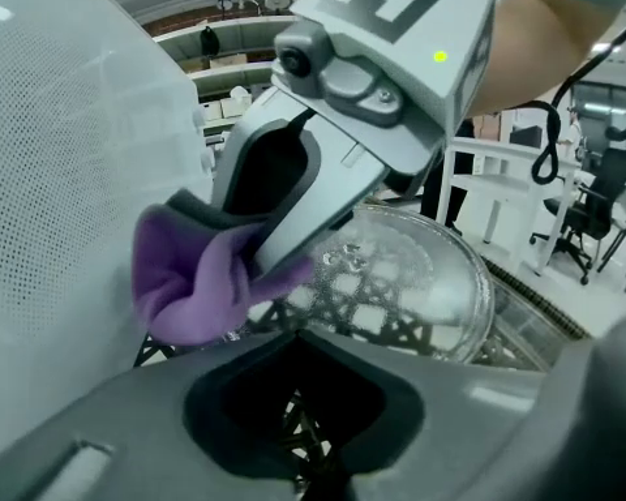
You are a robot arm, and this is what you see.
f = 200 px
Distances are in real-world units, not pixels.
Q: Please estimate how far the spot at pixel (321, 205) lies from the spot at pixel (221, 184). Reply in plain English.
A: roughly 7.5 centimeters
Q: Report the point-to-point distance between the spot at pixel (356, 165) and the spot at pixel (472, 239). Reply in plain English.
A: About 189.2 centimeters, straight-line.
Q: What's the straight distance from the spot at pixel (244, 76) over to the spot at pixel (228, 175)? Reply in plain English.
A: Somewhere around 187.0 centimeters.
